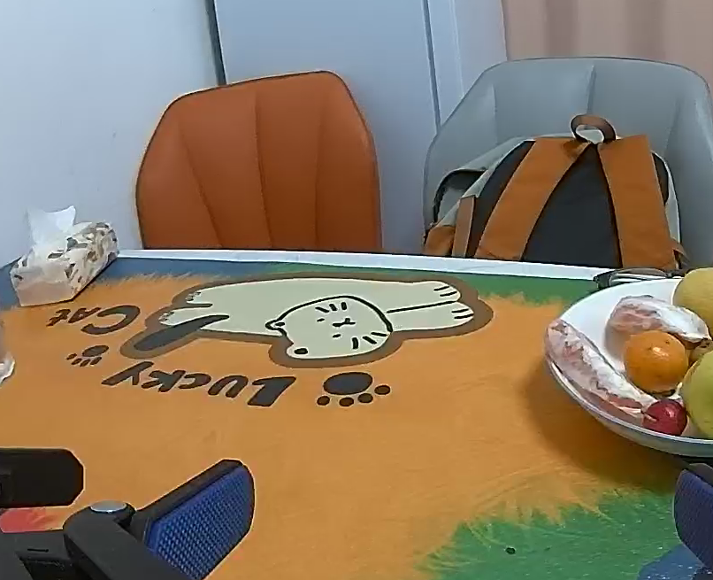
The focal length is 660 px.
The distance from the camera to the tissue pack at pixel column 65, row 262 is 740 millimetres.
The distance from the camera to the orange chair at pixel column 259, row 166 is 1290 millimetres.
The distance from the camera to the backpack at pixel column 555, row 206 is 845 millimetres.
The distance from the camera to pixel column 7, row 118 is 956 millimetres.
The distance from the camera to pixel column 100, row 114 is 1140 millimetres.
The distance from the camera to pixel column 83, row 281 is 767 millimetres.
